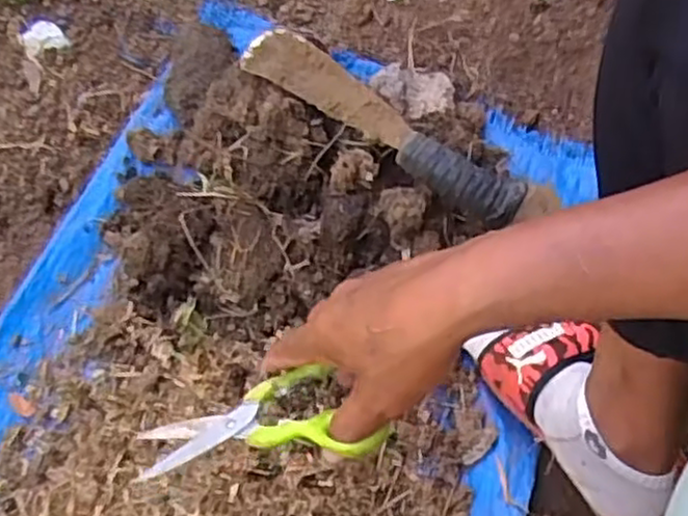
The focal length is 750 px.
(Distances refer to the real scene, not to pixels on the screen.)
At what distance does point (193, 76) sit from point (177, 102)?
32mm

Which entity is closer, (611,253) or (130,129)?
(611,253)

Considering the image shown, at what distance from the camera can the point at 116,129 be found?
76.8cm

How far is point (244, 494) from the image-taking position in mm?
606

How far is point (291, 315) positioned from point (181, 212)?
0.136 m

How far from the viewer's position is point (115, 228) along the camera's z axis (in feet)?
2.375

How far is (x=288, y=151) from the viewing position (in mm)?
634

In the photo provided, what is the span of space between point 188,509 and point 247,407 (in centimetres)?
15.5

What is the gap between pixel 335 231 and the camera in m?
0.628

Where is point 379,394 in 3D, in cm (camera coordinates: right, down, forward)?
(1.9, 6.9, 39.3)

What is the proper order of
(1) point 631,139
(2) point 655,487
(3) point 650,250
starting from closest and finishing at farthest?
(3) point 650,250 → (1) point 631,139 → (2) point 655,487

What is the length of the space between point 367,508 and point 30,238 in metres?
0.394

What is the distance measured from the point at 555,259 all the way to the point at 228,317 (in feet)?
1.269

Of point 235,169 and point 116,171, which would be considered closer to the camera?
point 235,169

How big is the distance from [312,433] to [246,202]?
257 mm

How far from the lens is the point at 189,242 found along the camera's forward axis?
0.682m

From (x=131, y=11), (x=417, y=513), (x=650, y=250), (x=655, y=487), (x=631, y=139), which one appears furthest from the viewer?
(x=131, y=11)

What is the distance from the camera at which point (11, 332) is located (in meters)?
0.689

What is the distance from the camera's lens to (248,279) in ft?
2.133

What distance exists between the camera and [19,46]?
0.802 m

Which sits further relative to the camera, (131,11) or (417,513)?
(131,11)

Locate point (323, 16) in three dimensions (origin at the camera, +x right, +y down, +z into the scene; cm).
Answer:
(-2.2, -27.0, 82.9)

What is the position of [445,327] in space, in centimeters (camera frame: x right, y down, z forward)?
(4.9, 3.3, 36.3)
